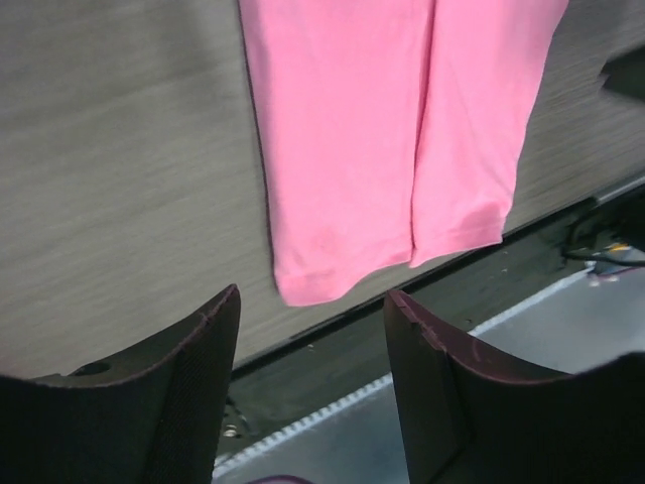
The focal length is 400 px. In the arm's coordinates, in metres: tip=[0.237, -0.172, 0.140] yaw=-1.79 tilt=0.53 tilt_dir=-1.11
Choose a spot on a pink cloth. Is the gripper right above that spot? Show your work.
Pink cloth: at (395, 103)
Spot straight below the gripper: (229, 174)
Error right in the image ≈ 0.118 m
Error up in the image ≈ 0.035 m
Image right, in the arm's axes = (cos(yaw), sin(yaw)) = (cos(-1.79), sin(-1.79)) = (-0.217, -0.976)
Image up, in the arm's axes = (-sin(yaw), cos(yaw)) = (0.976, -0.217)
Move = error right × image right + error up × image up = 0.118 × (-0.217, -0.976) + 0.035 × (0.976, -0.217) = (0.009, -0.123) m
Goal = tip + move = (0.237, -0.172) + (0.009, -0.123) = (0.246, -0.295) m
Distance to move = √(0.009² + (-0.123)²) = 0.123 m
Lined up (within 0.02 m)? 0.123 ≥ 0.02, so no
